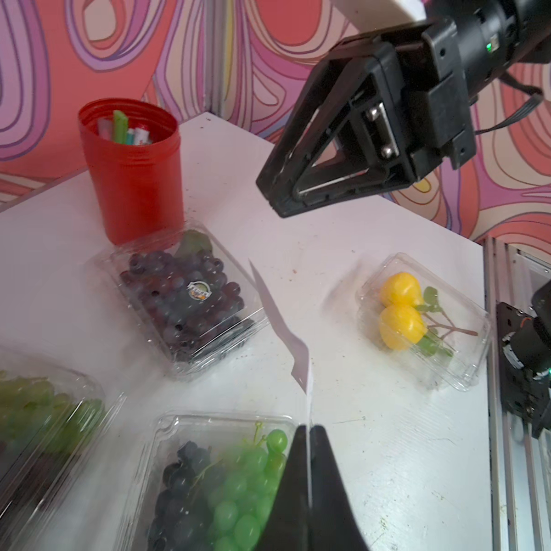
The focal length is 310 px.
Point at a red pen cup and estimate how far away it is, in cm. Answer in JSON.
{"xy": [137, 173], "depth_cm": 35.8}
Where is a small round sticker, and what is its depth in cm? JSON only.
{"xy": [198, 288], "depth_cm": 34.4}
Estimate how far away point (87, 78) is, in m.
0.49
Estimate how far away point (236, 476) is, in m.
0.25
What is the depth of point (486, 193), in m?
0.67
